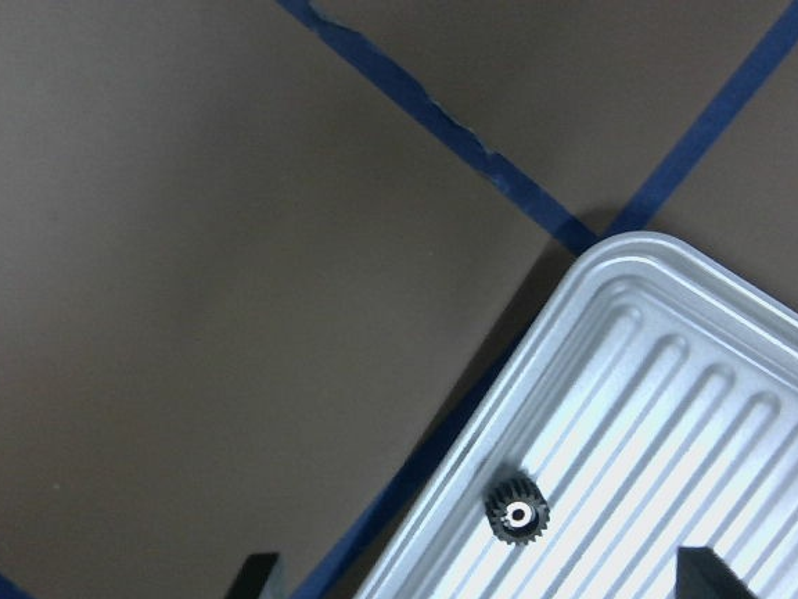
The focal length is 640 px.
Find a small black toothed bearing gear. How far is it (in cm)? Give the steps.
Pixel: (516, 505)
Edge pixels: (505, 480), (528, 541)
Size in pixels = √((528 - 505)² + (541 - 480)²) = 65 px
Physical size ≈ 2.2 cm
Distance = focal length · physical size / size in pixels = 640 · 2.2 / 65 = 21.7 cm
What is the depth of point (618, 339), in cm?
22.7
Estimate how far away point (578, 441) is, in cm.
23.3
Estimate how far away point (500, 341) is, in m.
0.229
